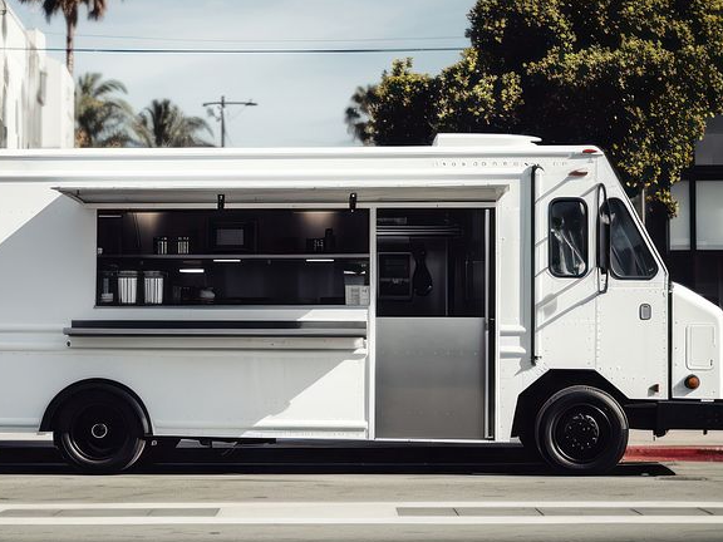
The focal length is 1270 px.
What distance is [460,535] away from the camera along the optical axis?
9.18 m

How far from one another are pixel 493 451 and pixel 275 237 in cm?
365

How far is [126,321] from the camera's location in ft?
39.4

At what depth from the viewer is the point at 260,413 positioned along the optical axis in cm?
1202

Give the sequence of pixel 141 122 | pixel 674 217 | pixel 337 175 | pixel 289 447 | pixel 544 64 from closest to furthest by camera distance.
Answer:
pixel 337 175
pixel 289 447
pixel 544 64
pixel 674 217
pixel 141 122

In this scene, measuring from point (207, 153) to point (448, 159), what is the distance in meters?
2.28

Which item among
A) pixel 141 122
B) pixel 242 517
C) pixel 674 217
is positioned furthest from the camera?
pixel 141 122

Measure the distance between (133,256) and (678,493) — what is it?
549 centimetres

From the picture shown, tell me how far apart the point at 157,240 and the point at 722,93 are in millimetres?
12805

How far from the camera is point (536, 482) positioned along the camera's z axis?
11871 mm

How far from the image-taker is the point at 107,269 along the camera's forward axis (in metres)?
12.2

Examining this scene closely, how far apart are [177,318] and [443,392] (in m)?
2.62

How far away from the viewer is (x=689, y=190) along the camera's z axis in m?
25.0

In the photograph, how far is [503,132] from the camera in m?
21.6

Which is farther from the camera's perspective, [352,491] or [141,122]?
[141,122]

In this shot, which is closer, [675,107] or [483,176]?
[483,176]

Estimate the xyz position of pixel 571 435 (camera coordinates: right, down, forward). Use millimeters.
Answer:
(1984, 1559, 12092)

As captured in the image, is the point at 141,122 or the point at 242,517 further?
the point at 141,122

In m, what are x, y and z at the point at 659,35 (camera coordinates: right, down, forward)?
(4.91, -3.89, 21.08)

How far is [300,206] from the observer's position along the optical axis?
12073 millimetres

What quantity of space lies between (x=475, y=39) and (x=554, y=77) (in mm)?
1907

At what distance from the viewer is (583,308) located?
473 inches

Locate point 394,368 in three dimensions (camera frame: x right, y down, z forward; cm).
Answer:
(31, 91, 1194)
